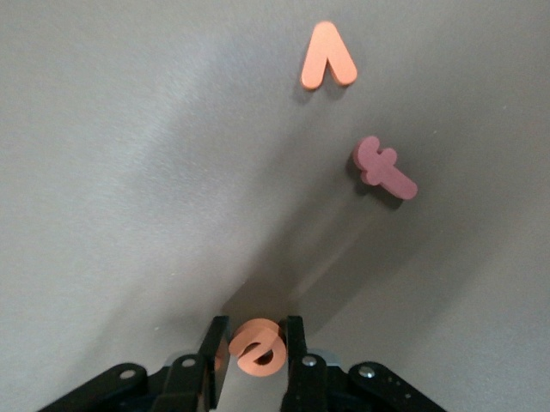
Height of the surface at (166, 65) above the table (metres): 0.000
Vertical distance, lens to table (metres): 0.148
